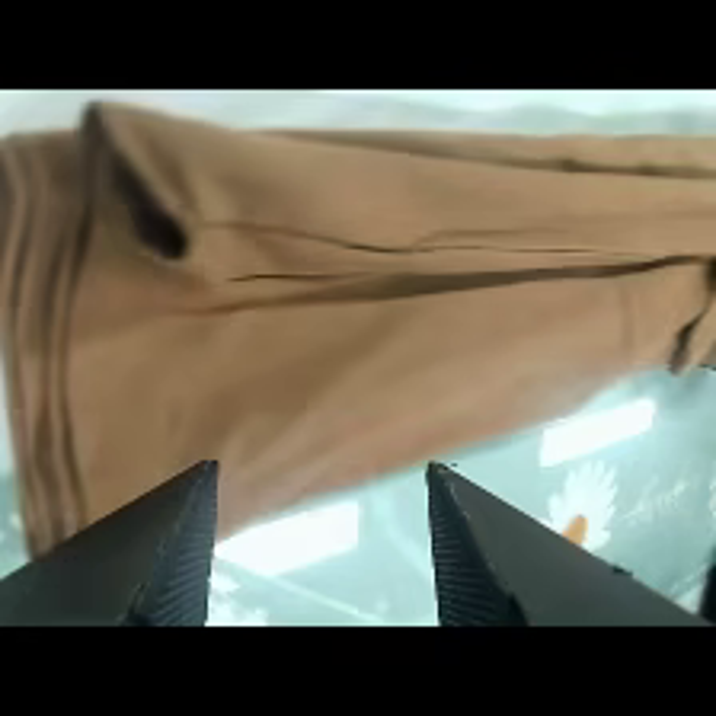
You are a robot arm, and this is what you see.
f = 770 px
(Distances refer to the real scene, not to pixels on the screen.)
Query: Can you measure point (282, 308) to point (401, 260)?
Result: 6cm.
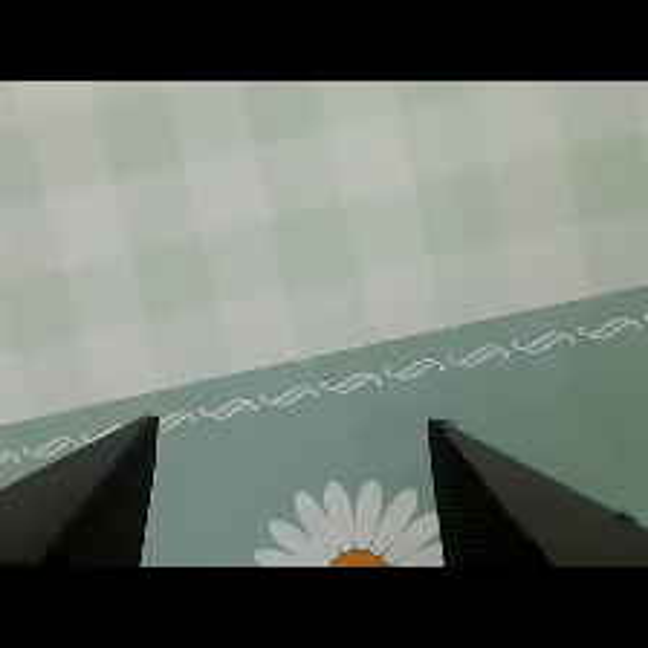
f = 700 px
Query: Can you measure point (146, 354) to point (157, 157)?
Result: 11cm.
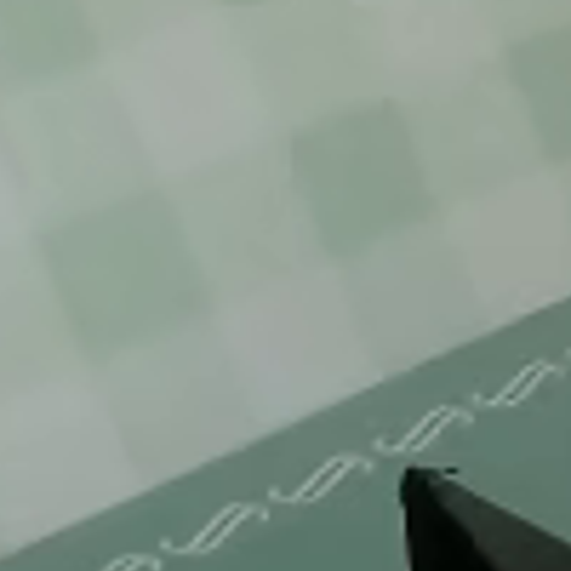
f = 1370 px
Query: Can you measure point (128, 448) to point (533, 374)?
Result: 13cm.
